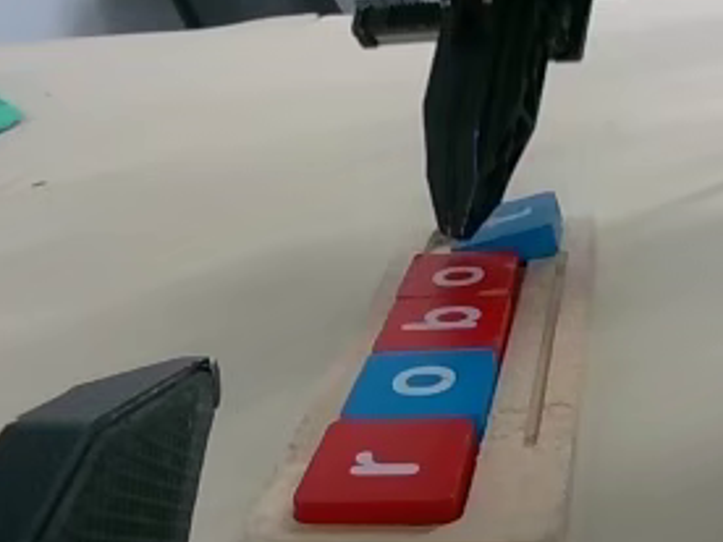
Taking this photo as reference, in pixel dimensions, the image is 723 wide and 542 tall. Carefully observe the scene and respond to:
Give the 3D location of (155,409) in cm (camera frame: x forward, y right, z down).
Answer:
(8.7, -1.7, 1.2)

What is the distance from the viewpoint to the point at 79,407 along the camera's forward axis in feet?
0.270

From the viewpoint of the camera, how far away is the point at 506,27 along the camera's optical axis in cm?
29.6

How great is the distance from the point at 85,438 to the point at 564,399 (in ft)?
0.519

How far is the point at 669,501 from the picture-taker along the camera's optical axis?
19.3 cm

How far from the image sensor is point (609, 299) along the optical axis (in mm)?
272

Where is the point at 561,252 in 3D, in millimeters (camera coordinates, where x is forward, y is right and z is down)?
(284, 56, -5)

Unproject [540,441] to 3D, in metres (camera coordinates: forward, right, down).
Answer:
(0.206, 0.036, 0.035)

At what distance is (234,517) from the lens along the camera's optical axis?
21.4 cm

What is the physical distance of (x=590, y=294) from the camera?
27.4cm

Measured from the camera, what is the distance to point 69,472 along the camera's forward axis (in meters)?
0.071

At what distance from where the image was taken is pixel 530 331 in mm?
251

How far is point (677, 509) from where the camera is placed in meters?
0.190
